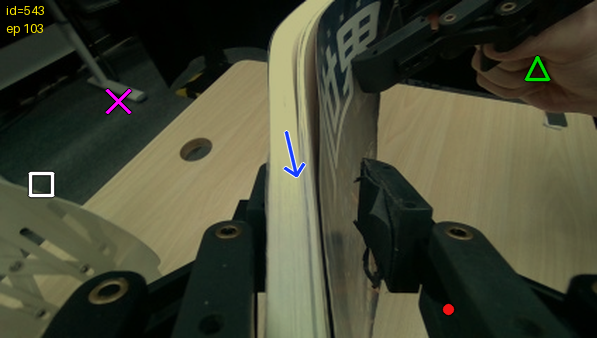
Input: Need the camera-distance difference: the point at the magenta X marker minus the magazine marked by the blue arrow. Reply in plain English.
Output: 1.680 meters.
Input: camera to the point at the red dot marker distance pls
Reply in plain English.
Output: The camera is 0.068 meters from the point at the red dot marker.
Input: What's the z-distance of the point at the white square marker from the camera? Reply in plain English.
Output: The camera is 1.386 meters from the point at the white square marker.
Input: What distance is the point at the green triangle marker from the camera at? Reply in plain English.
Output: Maybe 0.201 meters.
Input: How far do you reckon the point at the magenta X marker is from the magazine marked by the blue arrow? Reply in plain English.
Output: The distance is about 2.016 meters.
